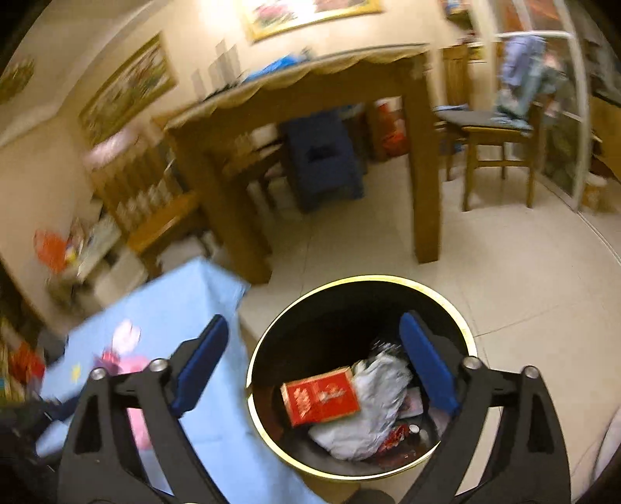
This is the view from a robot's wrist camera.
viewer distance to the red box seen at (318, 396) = 26.6 centimetres
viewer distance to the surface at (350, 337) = 33.5 centimetres
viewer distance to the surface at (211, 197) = 76.8 centimetres
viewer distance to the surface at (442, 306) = 23.3 centimetres
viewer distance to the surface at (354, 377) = 29.3 centimetres
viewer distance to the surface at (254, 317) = 89.4 centimetres
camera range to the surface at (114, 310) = 34.7 centimetres
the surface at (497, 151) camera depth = 126.6 centimetres
